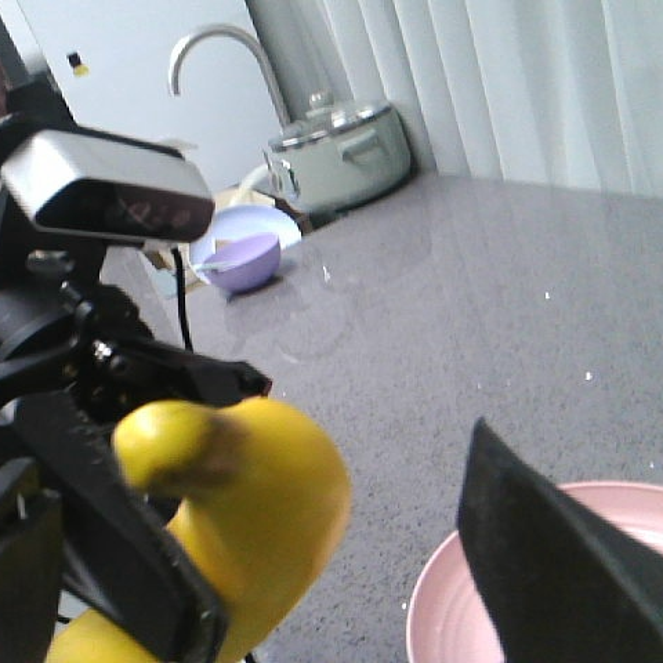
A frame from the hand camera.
1. Determine the axial distance between the fingertips and the plate near (x=449, y=629).
19.9 centimeters.
2. How should I move, left or right, to get my gripper in line with the plate near (x=449, y=629)?
Right.
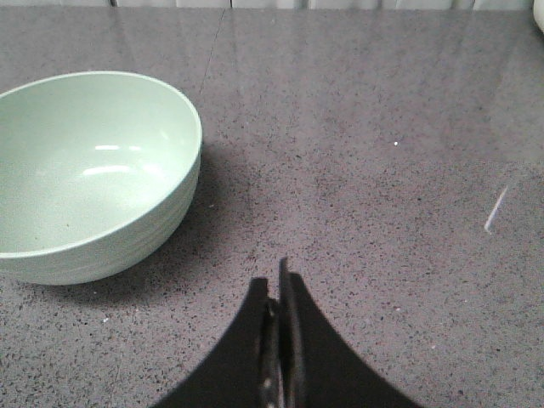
3. Determine the axial distance between the fingertips and the bowl near (x=100, y=146).
28.8 centimeters.
4. How should I move, left or right, to get my gripper in line with the bowl near (x=100, y=146)?
Left.
